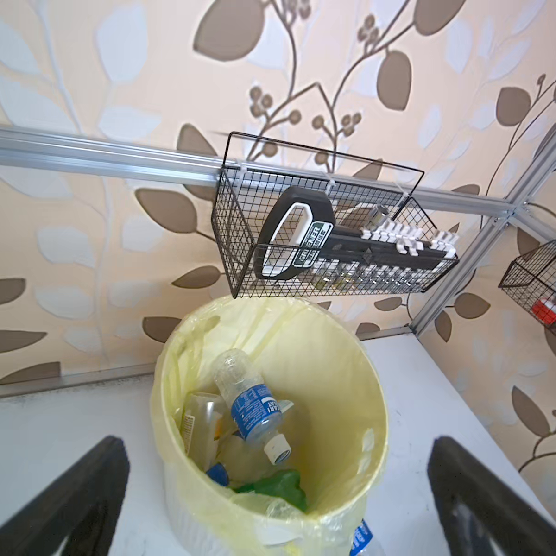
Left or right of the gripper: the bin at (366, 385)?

Right.

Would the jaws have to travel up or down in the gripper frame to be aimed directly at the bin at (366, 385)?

Down.

